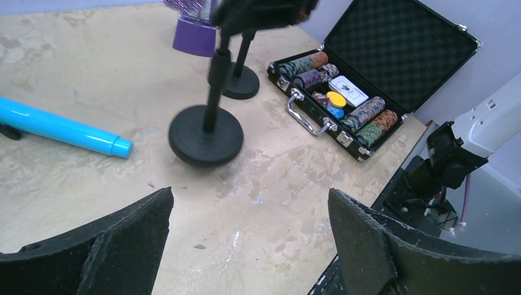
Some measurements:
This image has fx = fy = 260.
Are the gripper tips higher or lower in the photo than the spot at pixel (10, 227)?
Higher
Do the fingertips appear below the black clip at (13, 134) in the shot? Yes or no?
Yes
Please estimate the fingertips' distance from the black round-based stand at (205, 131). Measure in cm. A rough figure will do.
About 23 centimetres
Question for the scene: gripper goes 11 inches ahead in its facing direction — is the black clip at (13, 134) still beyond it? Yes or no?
No
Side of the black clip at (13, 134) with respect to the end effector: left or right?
Left
